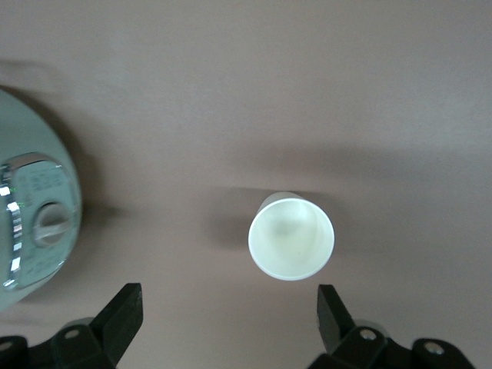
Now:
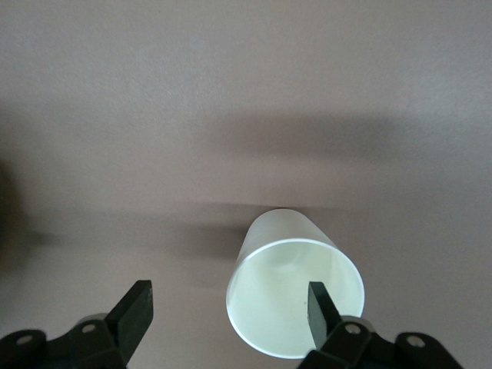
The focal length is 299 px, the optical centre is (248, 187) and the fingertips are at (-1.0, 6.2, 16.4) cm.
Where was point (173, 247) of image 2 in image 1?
[207, 219]
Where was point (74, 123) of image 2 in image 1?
[144, 132]
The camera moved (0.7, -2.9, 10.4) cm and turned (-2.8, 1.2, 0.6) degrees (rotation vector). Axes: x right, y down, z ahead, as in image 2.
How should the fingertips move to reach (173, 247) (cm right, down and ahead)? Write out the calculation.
Same point in image 1: (207, 219)
Lens distortion: small
Corrected for the turn = (207, 219) rotated by (2.8, -1.2, -0.6) degrees = (201, 205)
Shift in y = 205 - 247 = -42 px
Pixels from centre = 205 - 187 = 18 px
Depth = (focal length × move down - pixels from centre × move ahead) / shift = (299 × (-2.9) - 18 × 10.4) / (-42) = (-867.1 - 187.2) / (-42) = -1054.3 / (-42) = 25.1 cm
Right of the camera = (x - centre x) × depth / focal length = (173 - 248) × 25.1 / 299 = -6.3 cm
Down from the camera = (y - centre y) × depth / focal length = (247 - 187) × 25.1 / 299 = 5.0 cm
Offset = (right, down, depth) - fingertips = (-6.3, 5.0, 25.1) - (-1.0, 6.2, 16.4) = (-5.3, -1.2, 8.7) cm
Between the fingers? no
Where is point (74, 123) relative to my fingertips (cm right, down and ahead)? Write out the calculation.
Same point in image 1: (144, 132)
Lens distortion: small
Corrected for the turn = (144, 132) rotated by (2.8, -1.2, -0.6) degrees = (135, 117)
Shift in x = 135 - 74 = 61 px
Pixels from centre = 135 - 248 = -113 px
Depth = (focal length × move right - pixels from centre × move ahead) / shift = (299 × 0.7 - (-113) × 10.4) / 61 = (209.3 - (-1175.2)) / 61 = 1384.5 / 61 = 22.7 cm
Right of the camera ≈ -13.3 cm
Down from the camera ≈ -5.0 cm
Offset = (right, down, depth) - fingertips = (-13.3, -5.0, 22.7) - (-1.0, 6.2, 16.4) = (-12.3, -11.2, 6.3) cm
Between the fingers? no
